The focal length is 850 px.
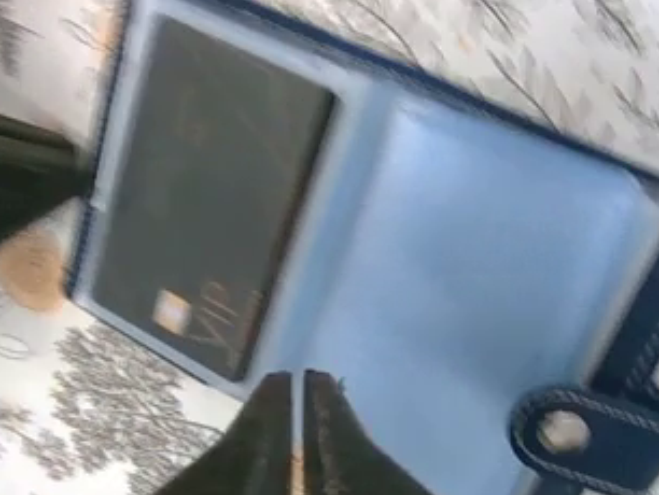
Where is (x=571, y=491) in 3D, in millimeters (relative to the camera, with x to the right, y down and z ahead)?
(56, 57, 195)

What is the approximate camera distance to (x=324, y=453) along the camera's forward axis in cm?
10.2

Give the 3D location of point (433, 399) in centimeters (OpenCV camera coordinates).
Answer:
(2.5, 3.7, 20.3)

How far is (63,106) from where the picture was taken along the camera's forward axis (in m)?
0.24

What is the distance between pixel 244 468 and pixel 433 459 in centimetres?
11.9

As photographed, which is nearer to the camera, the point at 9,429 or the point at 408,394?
the point at 408,394

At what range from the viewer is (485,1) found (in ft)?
0.62

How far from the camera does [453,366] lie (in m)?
0.20

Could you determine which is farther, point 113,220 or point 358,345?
point 113,220

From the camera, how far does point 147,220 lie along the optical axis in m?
0.23

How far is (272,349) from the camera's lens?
22.2cm

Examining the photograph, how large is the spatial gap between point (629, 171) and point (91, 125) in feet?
0.48

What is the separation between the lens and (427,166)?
0.19 metres

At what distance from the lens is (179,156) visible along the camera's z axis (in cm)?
21.8

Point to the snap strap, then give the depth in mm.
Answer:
(597, 431), 177 mm

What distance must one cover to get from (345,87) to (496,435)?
0.09 metres

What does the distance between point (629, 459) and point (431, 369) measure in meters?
0.05

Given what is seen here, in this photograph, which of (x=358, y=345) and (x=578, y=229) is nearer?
(x=578, y=229)
